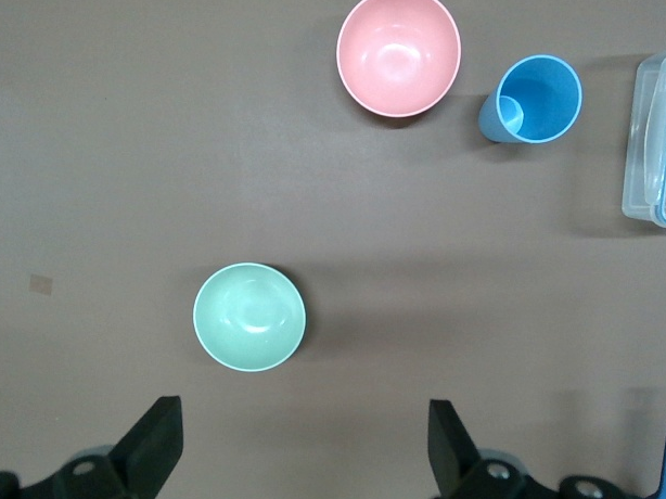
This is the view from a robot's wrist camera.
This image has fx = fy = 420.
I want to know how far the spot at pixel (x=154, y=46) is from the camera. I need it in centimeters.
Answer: The spot at pixel (x=154, y=46) sits about 51.6 centimeters away.
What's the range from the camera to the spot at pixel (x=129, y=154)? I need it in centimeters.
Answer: It's 53.4 centimeters away.
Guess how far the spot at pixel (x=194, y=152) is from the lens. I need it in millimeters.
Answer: Estimated at 531 millimeters.
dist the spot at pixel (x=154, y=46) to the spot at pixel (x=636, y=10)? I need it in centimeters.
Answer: 57.7 centimeters or so.
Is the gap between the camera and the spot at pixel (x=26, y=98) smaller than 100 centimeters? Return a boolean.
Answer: true
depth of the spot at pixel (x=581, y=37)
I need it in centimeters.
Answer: That's 49.6 centimeters.
